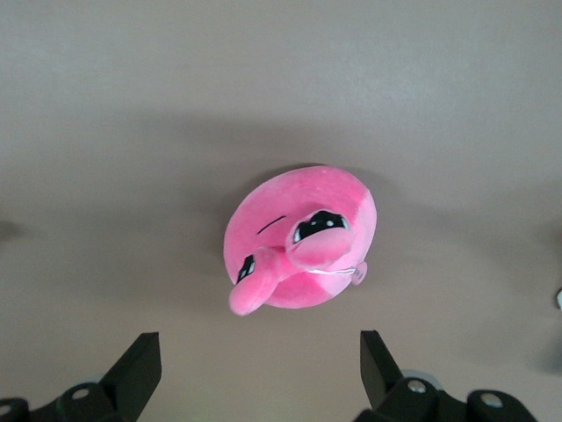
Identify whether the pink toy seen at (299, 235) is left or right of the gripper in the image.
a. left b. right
b
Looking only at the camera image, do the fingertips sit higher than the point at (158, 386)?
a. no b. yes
b
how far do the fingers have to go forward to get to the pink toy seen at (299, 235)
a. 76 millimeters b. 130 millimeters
b
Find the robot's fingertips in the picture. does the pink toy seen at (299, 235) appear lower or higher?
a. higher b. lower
a
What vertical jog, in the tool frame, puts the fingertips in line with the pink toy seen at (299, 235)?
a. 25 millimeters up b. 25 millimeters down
a
